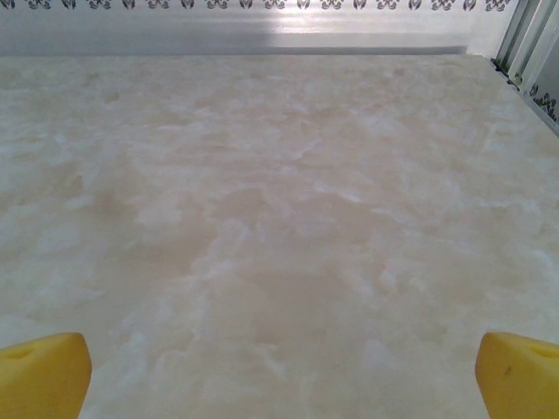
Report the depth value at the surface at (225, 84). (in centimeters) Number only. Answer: 36.3
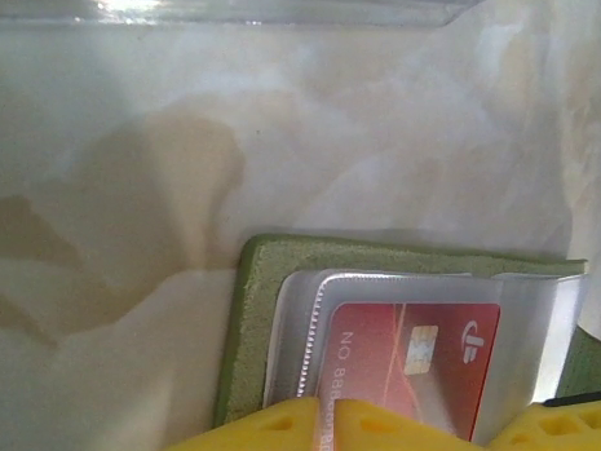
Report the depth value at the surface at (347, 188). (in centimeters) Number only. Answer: 9.8
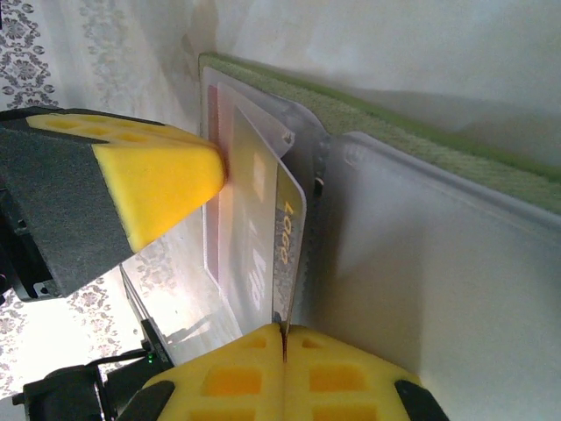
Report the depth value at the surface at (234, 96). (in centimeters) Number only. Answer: 11.2
